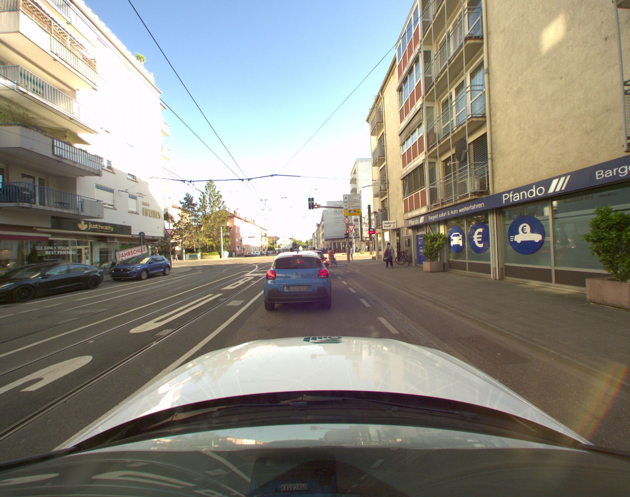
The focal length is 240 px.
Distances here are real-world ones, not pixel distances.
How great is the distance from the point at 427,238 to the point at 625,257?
7.22 metres

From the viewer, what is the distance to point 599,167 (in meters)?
4.89

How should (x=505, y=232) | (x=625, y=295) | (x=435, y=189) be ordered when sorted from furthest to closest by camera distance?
(x=435, y=189) → (x=505, y=232) → (x=625, y=295)

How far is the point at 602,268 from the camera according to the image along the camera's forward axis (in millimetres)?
4627

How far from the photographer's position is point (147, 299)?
8021 mm

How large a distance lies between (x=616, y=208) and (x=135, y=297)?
45.1 ft

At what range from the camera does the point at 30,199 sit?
41.6 ft

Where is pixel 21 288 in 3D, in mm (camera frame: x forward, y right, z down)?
(9061, -11432, 1571)

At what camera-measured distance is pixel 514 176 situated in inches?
293

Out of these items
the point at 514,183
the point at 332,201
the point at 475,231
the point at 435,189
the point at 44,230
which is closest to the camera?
the point at 514,183

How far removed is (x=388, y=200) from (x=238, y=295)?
580 inches

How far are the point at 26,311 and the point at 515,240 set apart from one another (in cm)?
1534

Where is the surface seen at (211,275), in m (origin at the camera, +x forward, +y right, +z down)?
(15.53, -7.12, 1.82)

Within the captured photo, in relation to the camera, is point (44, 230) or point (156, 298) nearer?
point (156, 298)

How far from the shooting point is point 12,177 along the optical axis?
1284 centimetres

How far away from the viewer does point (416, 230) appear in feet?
47.8

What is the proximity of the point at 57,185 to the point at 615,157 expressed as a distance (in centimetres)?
2530

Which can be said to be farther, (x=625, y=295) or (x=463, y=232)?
(x=463, y=232)

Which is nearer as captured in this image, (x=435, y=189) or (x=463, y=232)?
(x=463, y=232)

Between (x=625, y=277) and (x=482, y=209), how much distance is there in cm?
399

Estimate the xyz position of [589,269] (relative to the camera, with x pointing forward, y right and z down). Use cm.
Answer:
(559, 640, 54)

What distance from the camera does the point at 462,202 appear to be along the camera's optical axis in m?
9.27

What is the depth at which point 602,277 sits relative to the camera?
4.92 m
